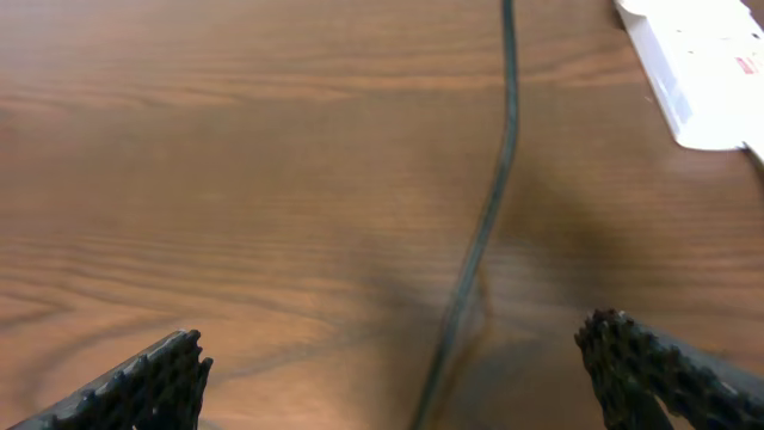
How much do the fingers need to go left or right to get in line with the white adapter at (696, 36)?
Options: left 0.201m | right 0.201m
right 0.201m
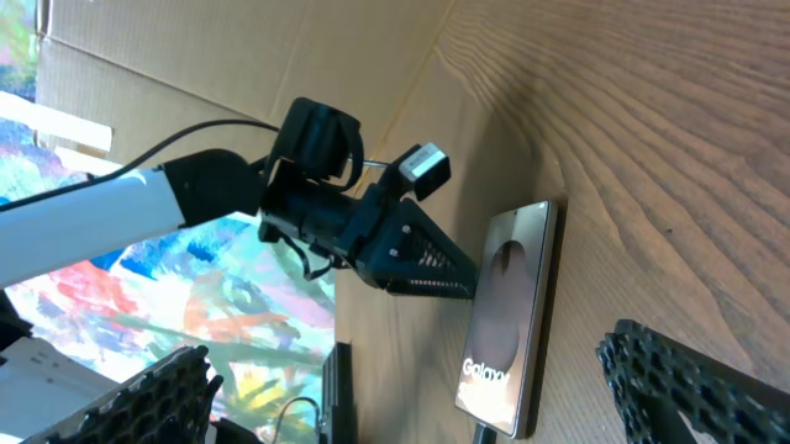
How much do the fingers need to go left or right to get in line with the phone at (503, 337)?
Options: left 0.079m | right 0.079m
right 0.079m
